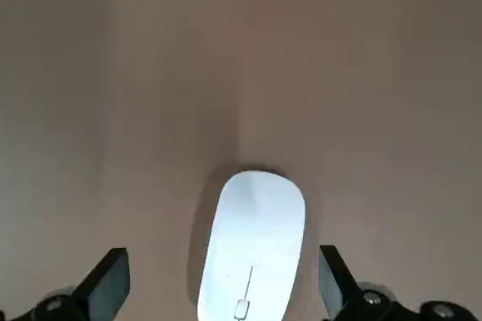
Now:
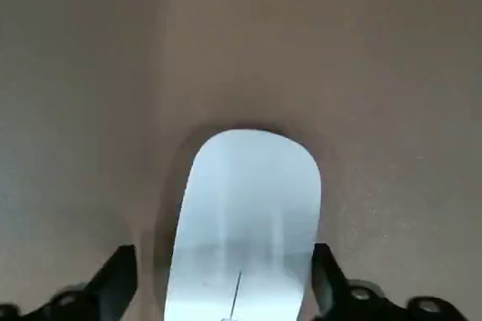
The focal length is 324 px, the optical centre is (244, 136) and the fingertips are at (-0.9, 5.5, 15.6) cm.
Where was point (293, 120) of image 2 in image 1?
[291, 163]
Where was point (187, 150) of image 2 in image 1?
[214, 184]
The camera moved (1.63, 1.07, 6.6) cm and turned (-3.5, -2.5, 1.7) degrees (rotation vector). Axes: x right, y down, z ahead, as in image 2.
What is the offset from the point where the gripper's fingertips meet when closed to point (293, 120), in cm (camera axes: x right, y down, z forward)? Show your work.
In image 1: (291, 163)
Lens distortion: small
With the camera's turn undone = (291, 163) rotated by (3.5, 2.5, -1.7) degrees = (306, 142)
Parallax in y = 142 - 120 = 22 px
Pixels from centre = 142 - 136 = 6 px
Depth = (focal length * move down - pixels from centre * move ahead) / parallax = (324 * 1.07 - 6 * 6.6) / 22 = (346.68 - 39.6) / 22 = 307.08 / 22 = 14.0 cm
Right of the camera = (x - centre x) * depth / focal length = (293 - 244) * 14.0 / 324 = 2.1 cm
Down from the camera = (y - centre y) * depth / focal length = (120 - 136) * 14.0 / 324 = -0.7 cm
From the fingertips = (right, down, depth) - fingertips = (2.1, -0.7, 14.0) - (-0.9, 5.5, 15.6) = (3.0, -6.2, -1.6) cm
Between the fingers? no
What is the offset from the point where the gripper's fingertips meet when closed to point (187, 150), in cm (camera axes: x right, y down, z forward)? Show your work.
In image 1: (214, 184)
Lens distortion: small
With the camera's turn undone = (214, 184) rotated by (3.5, 2.5, -1.7) degrees = (230, 164)
Parallax in x = 230 - 187 = 43 px
Pixels from centre = 230 - 244 = -14 px
Depth = (focal length * move right - pixels from centre * move ahead) / parallax = (324 * 1.63 - (-14) * 6.6) / 43 = (528.12 - (-92.4)) / 43 = 620.52 / 43 = 14.4 cm
Right of the camera = (x - centre x) * depth / focal length = (187 - 244) * 14.4 / 324 = -2.5 cm
Down from the camera = (y - centre y) * depth / focal length = (150 - 136) * 14.4 / 324 = 0.6 cm
From the fingertips = (right, down, depth) - fingertips = (-2.5, 0.6, 14.4) - (-0.9, 5.5, 15.6) = (-1.6, -4.9, -1.2) cm
Between the fingers? no
